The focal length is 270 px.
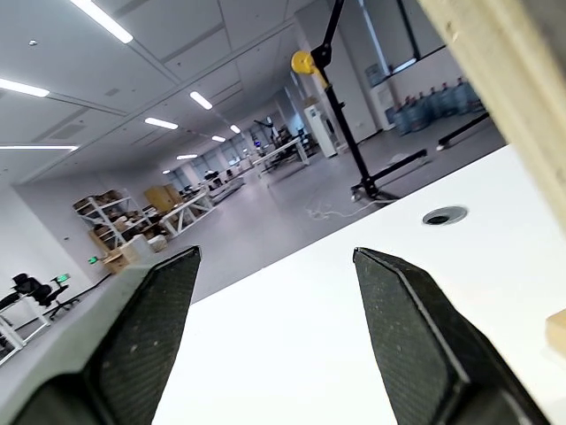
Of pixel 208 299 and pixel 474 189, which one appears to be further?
pixel 208 299

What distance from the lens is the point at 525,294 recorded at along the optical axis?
0.23 metres

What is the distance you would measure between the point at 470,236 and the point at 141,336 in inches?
14.81

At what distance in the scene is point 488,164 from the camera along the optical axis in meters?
0.47

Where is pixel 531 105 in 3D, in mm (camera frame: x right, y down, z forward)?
(96, -49, 103)

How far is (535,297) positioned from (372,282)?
0.23 meters

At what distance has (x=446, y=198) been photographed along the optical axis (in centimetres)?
43.8

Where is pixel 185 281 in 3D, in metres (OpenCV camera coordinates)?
(-0.032, 0.016, 0.087)

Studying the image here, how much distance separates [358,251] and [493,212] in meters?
0.35

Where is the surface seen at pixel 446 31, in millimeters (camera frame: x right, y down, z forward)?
(70, -86, 114)

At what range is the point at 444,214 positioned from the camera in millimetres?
400

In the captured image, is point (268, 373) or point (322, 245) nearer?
point (268, 373)

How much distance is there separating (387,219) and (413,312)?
44.3cm

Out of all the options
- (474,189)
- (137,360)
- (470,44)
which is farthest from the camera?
(474,189)

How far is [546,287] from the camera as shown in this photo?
0.23 meters

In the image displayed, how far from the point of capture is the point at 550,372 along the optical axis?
0.17 metres

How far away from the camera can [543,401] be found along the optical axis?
162mm

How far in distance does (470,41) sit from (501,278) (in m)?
0.23

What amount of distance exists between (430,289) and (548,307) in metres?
0.23

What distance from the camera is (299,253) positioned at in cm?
53.0

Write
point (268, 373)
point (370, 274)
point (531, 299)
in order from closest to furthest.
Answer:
point (370, 274), point (531, 299), point (268, 373)

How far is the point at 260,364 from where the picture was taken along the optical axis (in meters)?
0.32
